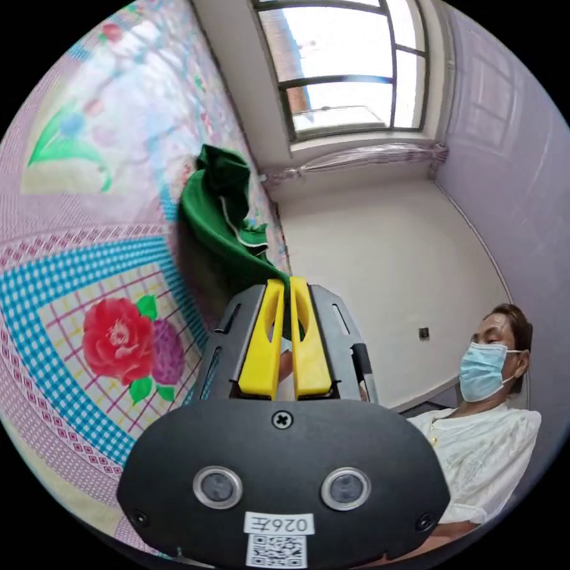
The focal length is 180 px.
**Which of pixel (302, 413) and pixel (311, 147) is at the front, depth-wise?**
Pixel (302, 413)

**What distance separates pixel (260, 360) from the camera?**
7.1 cm

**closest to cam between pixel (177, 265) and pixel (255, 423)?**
Pixel (255, 423)

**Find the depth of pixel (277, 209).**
208.0 cm

